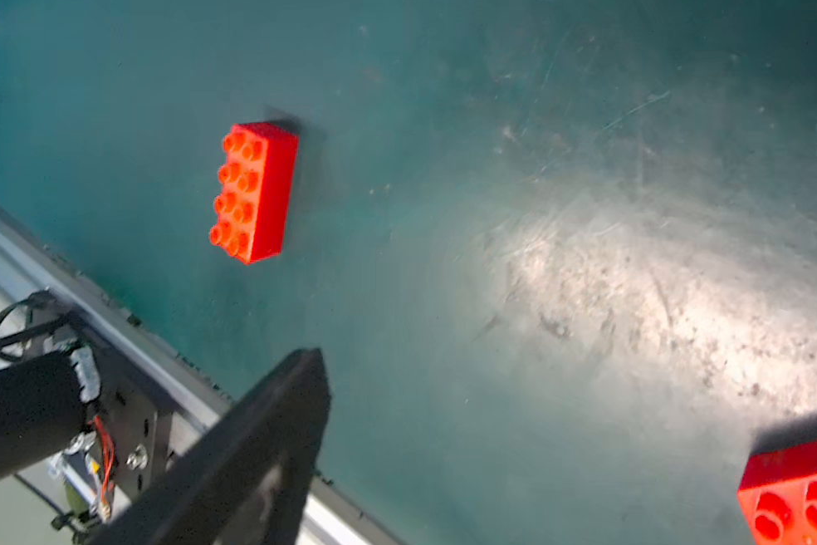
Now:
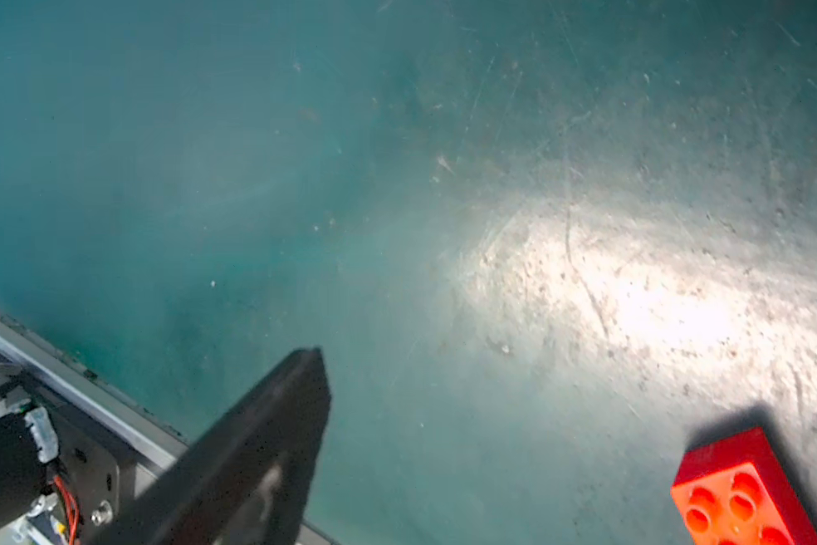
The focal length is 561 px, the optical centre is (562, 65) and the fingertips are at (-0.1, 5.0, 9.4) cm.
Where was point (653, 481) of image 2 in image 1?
[712, 482]
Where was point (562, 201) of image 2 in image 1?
[633, 182]
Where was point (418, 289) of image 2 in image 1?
[472, 261]
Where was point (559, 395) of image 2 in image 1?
[615, 383]
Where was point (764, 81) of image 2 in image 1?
out of view
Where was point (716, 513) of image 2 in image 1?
[789, 522]
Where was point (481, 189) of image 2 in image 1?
[546, 163]
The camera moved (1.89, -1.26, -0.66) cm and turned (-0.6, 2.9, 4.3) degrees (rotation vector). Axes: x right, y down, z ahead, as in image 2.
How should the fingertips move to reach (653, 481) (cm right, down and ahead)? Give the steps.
In image 1: (712, 482)
Lens distortion: small
Corrected for the turn = (712, 482) rotated by (0.6, -2.9, -4.3) degrees = (711, 456)
Shift in x = 711 - 653 = 58 px
Pixels from centre = 711 - 562 = 149 px
Depth = (focal length * move right - pixels from centre * move ahead) / shift = (561 * 1.89 - 149 * (-0.66)) / 58 = (1060.29 - (-98.34)) / 58 = 1158.63 / 58 = 20.0 cm
Right of the camera: about 3.3 cm
Down from the camera: about 14.0 cm
From the fingertips = (right, down, depth) - fingertips = (3.3, 14.0, 20.0) - (-0.1, 5.0, 9.4) = (3.4, 9.0, 10.6) cm
If I closed now, would that point be between the fingertips? no
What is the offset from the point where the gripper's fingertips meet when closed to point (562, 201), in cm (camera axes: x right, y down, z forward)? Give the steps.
In image 1: (633, 182)
Lens distortion: small
Corrected for the turn = (633, 182) rotated by (0.6, -2.9, -4.3) degrees = (612, 171)
Shift in x = 612 - 562 = 50 px
Pixels from centre = 612 - 562 = 50 px
Depth = (focal length * move right - pixels from centre * move ahead) / shift = (561 * 1.89 - 50 * (-0.66)) / 50 = (1060.29 - (-33)) / 50 = 1093.29 / 50 = 21.9 cm
Right of the camera: about 0.0 cm
Down from the camera: about 5.0 cm
From the fingertips = (right, down, depth) - fingertips = (0.0, 5.0, 21.9) - (-0.1, 5.0, 9.4) = (0.1, 0.0, 12.5) cm
If I closed now, would that point be between the fingertips? no
